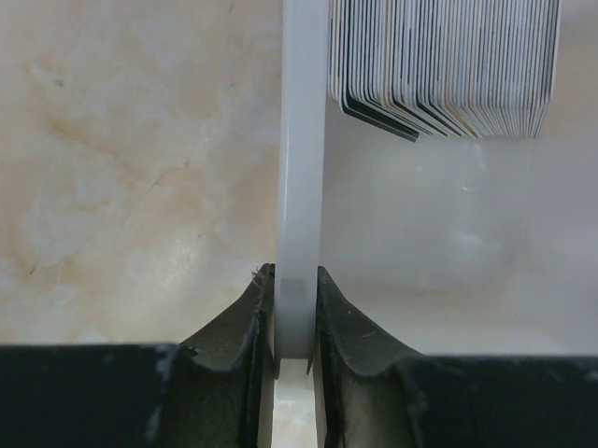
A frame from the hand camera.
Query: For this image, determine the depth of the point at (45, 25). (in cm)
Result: About 15.5 centimeters.
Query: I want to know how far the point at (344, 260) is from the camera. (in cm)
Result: Roughly 18.8 centimeters from the viewpoint.
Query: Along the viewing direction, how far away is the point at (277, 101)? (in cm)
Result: Its depth is about 16.9 centimeters.
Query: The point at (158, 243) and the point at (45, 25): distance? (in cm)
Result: Approximately 9.6 centimeters.
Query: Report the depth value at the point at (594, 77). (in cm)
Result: I'd estimate 18.6 centimeters.
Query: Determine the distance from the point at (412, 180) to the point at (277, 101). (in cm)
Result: ~7.2 centimeters
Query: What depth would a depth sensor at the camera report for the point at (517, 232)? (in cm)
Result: Somewhere near 19.4 centimeters.
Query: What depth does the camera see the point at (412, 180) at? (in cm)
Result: I'd say 18.9 centimeters.
